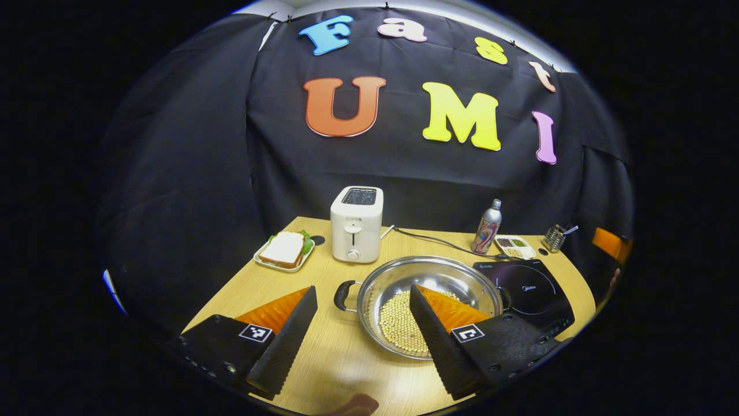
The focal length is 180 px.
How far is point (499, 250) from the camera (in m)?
0.486
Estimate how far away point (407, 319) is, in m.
0.281
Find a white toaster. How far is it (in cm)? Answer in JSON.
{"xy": [358, 203], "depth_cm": 43.9}
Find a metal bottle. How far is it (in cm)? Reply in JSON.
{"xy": [488, 227], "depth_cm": 44.1}
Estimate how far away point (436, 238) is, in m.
0.556
